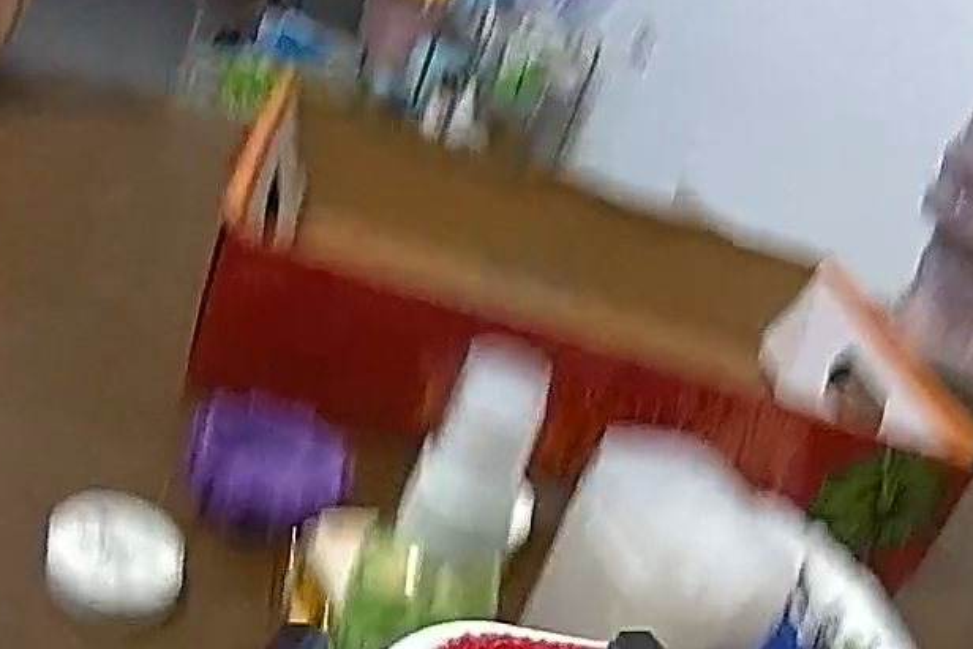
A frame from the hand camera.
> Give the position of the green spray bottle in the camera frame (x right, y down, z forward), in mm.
(-3, 31, 246)
